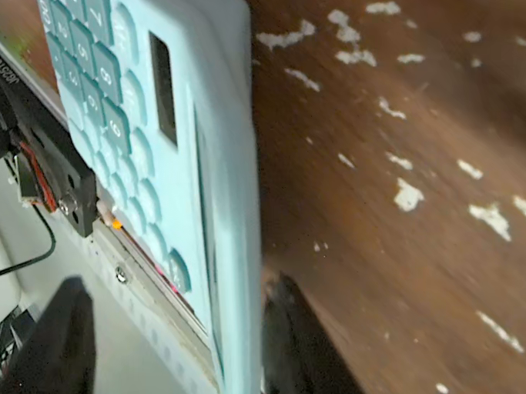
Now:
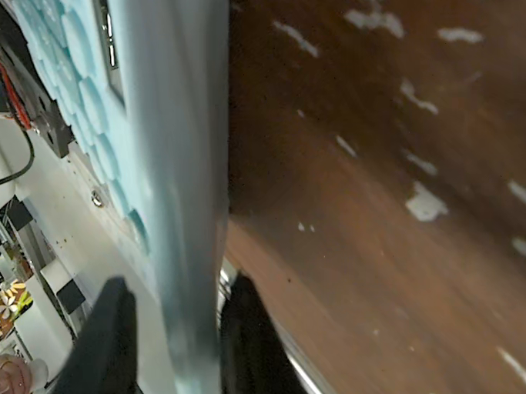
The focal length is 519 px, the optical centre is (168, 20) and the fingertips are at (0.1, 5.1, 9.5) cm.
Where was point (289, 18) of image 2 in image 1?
[296, 64]
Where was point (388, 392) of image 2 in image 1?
out of view
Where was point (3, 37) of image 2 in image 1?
[35, 121]
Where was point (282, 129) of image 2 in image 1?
[296, 159]
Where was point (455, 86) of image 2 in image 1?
[413, 95]
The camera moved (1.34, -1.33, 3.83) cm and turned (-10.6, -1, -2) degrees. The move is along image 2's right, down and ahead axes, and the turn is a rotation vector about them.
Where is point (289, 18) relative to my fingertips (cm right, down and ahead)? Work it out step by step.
Match in image 1: (296, 64)
Lens distortion: small
Corrected for the turn = (296, 64) rotated by (10.6, 1, 2) degrees = (306, -28)
Disparity in y = -28 - 18 = -46 px
Pixels from centre = -28 - 20 = -48 px
Depth = (focal length × move down - pixels from centre × move ahead) / disparity = (519 × (-1.33) - (-48) × 3.83) / (-46) = (-690.27 - (-183.84)) / (-46) = -506.43 / (-46) = 11.0 cm
Right of the camera = (x - centre x) × depth / focal length = (289 - 168) × 11.0 / 519 = 2.6 cm
Down from the camera = (y - centre y) × depth / focal length = (18 - 20) × 11.0 / 519 = 0.0 cm
From the fingertips = (right, down, depth) - fingertips = (2.6, 0.0, 11.0) - (0.1, 5.1, 9.5) = (2.5, -5.1, 1.5) cm
If I closed now, would that point be between the fingertips? no
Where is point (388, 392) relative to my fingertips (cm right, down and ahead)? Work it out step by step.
Match in image 1: out of view, so can't triangulate
Depth ≈ 14.3 cm
Right of the camera ≈ 6.1 cm
Down from the camera ≈ 9.6 cm
From the fingertips = (right, down, depth) - fingertips = (6.1, 9.6, 14.3) - (0.1, 5.1, 9.5) = (6.0, 4.5, 4.8) cm
If I closed now, would that point be between the fingertips? no
